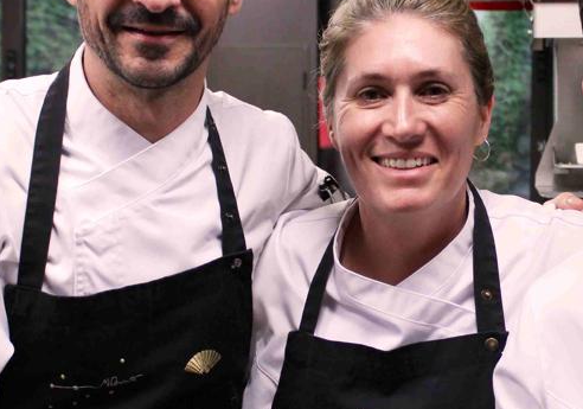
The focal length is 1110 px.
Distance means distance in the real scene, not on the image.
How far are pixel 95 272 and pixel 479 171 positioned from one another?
3056mm

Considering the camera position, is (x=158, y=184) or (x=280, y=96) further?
(x=280, y=96)

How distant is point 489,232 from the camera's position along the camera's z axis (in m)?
1.43

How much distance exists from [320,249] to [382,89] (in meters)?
0.23

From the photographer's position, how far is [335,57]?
1.45 meters

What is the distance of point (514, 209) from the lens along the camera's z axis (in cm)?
149

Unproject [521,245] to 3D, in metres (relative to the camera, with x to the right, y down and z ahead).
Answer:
(0.30, 0.05, 1.43)

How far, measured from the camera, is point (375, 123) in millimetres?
1361

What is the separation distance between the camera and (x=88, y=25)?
139 centimetres

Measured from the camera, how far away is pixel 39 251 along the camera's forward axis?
1.36 m

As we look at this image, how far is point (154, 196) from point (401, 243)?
32 centimetres

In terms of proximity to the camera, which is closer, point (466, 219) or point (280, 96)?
point (466, 219)

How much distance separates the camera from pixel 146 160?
4.73 feet

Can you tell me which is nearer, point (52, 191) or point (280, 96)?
point (52, 191)

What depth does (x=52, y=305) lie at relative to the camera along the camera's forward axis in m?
1.35

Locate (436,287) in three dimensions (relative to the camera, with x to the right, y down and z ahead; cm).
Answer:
(18, 10, 139)

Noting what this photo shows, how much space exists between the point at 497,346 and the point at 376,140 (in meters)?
0.29

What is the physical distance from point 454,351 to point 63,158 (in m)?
0.54

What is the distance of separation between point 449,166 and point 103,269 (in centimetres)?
44

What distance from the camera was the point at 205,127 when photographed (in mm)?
1527

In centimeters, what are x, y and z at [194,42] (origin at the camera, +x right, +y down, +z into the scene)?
(-11, -19, 136)
